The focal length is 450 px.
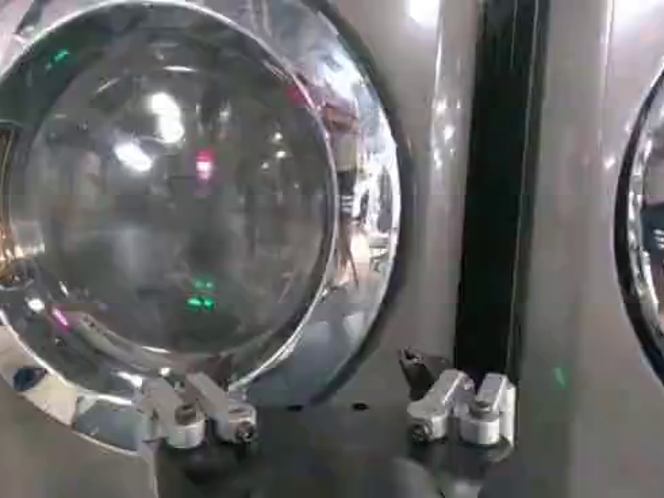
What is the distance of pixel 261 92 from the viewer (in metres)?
0.51

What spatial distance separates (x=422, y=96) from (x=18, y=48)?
46.3 centimetres

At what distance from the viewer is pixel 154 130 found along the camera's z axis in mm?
526

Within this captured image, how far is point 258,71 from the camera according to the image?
501 mm

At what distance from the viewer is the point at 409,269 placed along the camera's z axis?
0.51 meters

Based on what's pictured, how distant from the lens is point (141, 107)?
1.724 feet

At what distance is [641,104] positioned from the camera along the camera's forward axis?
469 mm

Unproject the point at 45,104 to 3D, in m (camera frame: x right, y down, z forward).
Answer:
(-0.352, -0.177, 0.525)

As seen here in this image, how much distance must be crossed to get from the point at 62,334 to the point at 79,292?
56 mm

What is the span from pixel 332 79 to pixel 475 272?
0.26m

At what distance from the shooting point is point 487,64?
499 millimetres

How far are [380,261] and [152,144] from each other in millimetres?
305

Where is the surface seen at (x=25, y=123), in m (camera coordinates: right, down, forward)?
(-0.378, -0.154, 0.522)

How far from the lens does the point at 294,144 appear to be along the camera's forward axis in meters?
0.51

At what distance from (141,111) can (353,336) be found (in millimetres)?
366

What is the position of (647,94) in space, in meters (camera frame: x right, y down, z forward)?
(0.312, -0.153, 0.468)

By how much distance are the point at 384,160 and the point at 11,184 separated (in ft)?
1.51

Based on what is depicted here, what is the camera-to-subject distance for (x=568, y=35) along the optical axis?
1.537 feet
